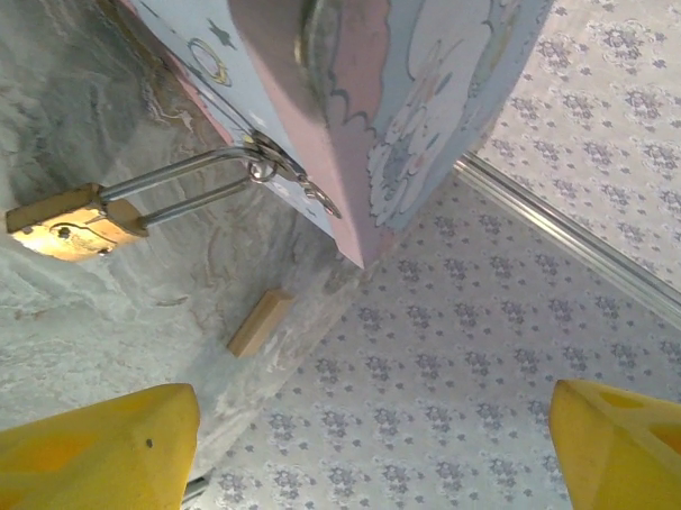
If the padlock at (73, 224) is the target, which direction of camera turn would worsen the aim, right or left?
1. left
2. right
2. right
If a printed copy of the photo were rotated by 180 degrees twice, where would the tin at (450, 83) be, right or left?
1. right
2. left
1. right
